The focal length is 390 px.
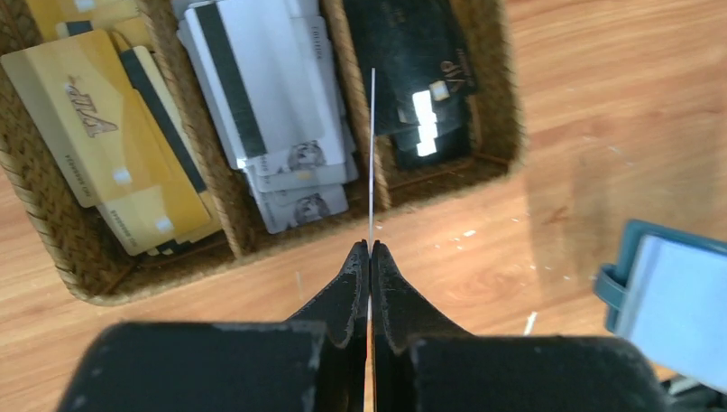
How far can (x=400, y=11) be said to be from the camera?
0.770 ft

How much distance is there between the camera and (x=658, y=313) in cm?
23.1

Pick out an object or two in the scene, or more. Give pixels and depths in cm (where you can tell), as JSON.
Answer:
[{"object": "thin white credit card", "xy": [372, 147]}, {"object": "tray", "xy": [511, 120], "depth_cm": 22.1}]

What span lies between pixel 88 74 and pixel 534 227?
0.309 m

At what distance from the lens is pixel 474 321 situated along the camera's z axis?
0.315 m

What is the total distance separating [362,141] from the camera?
0.771ft

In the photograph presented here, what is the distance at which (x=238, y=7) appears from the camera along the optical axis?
0.699 ft

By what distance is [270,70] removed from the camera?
0.223 metres

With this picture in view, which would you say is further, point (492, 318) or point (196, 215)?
point (492, 318)

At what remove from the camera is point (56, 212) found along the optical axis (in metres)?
0.204

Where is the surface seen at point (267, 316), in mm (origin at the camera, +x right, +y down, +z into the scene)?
(-69, 80, 284)

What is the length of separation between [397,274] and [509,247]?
22.1cm

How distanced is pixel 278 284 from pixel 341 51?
0.162 meters

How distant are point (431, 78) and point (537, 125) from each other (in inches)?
3.73

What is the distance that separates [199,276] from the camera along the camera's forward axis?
0.673 feet

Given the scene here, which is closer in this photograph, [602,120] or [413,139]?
[413,139]

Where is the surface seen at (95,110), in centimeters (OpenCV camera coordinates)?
(-14.7, -5.2, 21.6)
